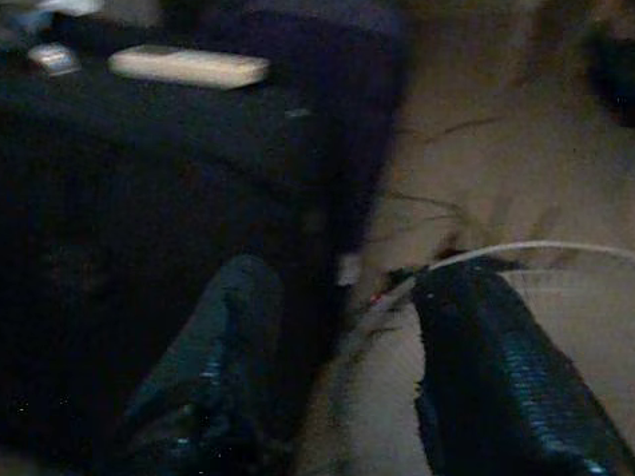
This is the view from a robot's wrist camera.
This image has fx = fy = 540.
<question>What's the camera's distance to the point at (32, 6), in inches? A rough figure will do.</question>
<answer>21 in</answer>
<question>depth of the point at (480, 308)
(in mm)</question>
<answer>78 mm</answer>
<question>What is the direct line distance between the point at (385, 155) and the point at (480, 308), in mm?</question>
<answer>646 mm</answer>
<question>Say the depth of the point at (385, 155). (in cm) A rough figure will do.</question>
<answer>71 cm</answer>
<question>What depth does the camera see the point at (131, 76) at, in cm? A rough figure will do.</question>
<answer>49 cm</answer>
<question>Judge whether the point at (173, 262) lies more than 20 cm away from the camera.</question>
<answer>yes</answer>
